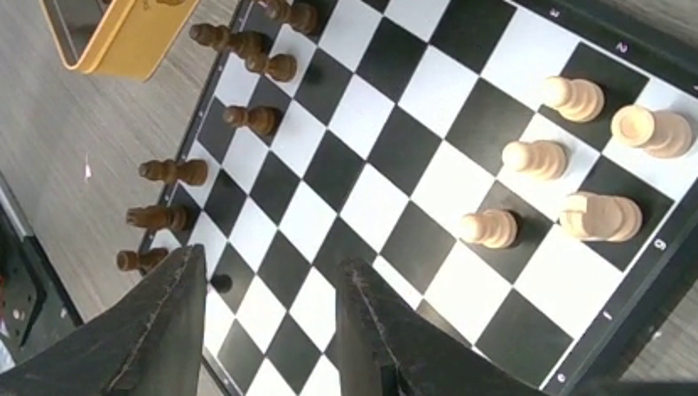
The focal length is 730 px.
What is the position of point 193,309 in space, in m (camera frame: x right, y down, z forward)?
(-0.027, 0.019, 0.126)

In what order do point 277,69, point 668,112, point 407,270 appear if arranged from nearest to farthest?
point 668,112, point 407,270, point 277,69

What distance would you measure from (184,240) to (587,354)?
0.867 ft

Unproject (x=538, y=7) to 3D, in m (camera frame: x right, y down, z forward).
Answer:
(0.076, -0.077, 0.300)

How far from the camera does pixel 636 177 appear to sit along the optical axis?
0.892 ft

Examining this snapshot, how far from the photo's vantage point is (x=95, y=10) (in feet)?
1.815

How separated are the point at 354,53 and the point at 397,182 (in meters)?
0.071

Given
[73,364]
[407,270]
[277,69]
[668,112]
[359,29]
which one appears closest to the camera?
[73,364]

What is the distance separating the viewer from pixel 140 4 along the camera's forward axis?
45.7 centimetres

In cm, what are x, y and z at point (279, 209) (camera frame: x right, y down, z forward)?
(-3.9, 0.6, 39.8)

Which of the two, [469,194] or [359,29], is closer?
[469,194]

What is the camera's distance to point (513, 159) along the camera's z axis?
0.906ft

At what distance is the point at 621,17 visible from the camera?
280mm

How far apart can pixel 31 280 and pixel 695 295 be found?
0.542m

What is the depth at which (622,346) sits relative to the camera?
0.278 meters

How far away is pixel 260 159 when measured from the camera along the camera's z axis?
1.345 ft

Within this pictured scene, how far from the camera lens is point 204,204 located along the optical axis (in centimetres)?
44.5

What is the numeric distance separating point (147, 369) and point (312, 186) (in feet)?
0.975

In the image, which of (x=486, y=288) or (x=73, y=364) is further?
(x=486, y=288)

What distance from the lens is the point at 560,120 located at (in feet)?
0.958

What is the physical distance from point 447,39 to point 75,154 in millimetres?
385

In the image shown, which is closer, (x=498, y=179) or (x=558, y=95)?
(x=558, y=95)

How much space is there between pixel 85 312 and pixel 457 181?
0.375 m
